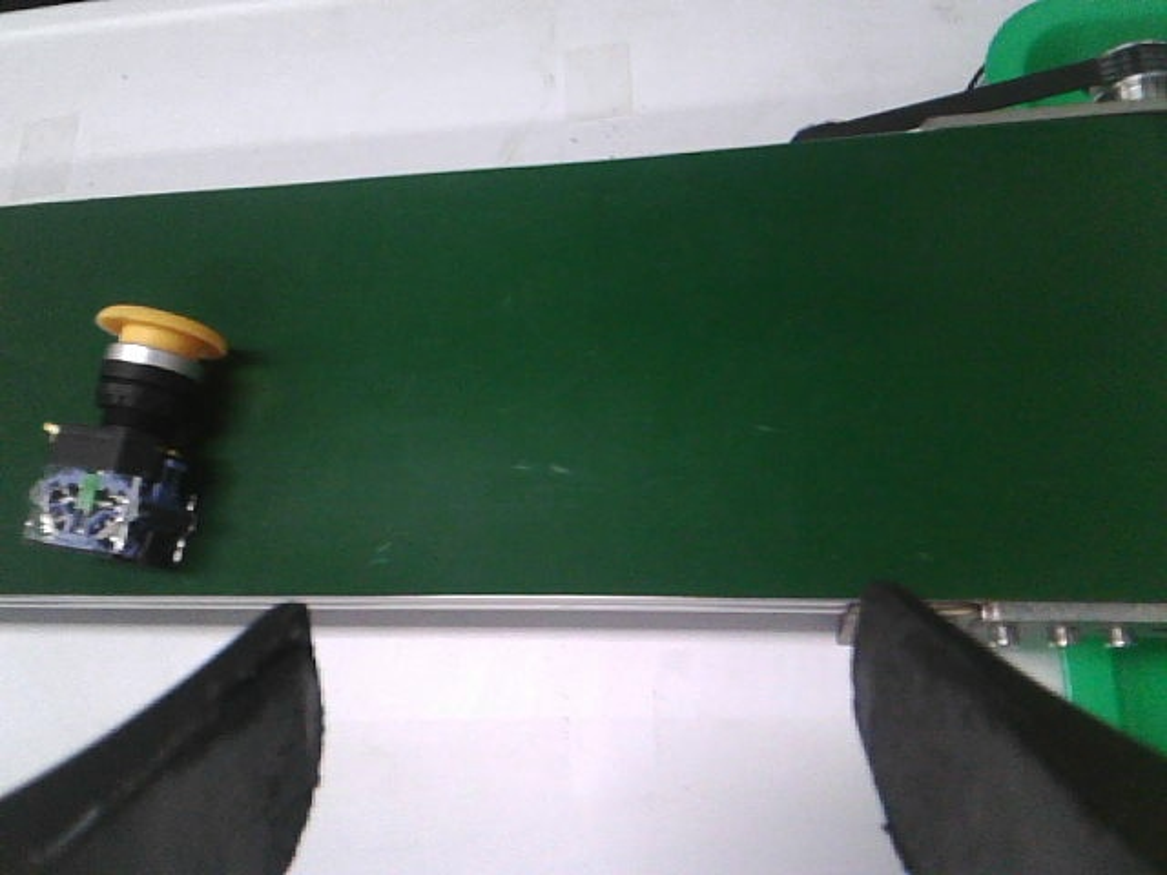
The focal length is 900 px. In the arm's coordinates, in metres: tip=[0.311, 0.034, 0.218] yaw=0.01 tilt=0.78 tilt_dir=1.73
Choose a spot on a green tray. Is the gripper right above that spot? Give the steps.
Green tray: at (815, 369)
Going straight down, the gripper lands at: (690, 750)
Offset right in the picture ≈ 0.048 m
Offset up in the picture ≈ 0.102 m
Picture right, in the arm's axes = (cos(yaw), sin(yaw)) = (cos(0.01), sin(0.01)) = (1.000, 0.010)
Picture up, in the arm's axes = (-sin(yaw), cos(yaw)) = (-0.010, 1.000)
Move = offset right * picture right + offset up * picture up = 0.048 * (1.000, 0.010) + 0.102 * (-0.010, 1.000) = (0.047, 0.102) m
Goal = tip + move = (0.311, 0.034) + (0.047, 0.102) = (0.358, 0.136) m
Distance to move = sqrt(0.047^2 + 0.102^2) = 0.112 m
Lined up (within 0.02 m)? 0.112 >= 0.02, so no
